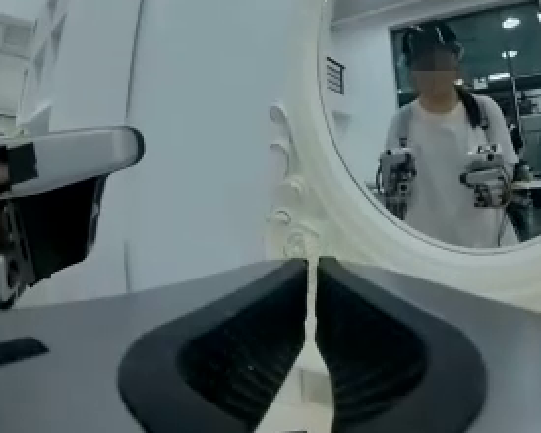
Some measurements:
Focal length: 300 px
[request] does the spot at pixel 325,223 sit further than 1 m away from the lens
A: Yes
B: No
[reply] B
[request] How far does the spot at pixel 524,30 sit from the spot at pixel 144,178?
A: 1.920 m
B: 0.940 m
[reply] B
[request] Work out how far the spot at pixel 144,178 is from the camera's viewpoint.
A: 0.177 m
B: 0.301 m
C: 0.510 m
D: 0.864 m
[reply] D
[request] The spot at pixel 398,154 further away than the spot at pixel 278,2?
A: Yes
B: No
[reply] B
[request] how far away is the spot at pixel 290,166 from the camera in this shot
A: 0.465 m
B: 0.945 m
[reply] A
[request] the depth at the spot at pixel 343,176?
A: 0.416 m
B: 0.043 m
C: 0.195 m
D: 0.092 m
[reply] A
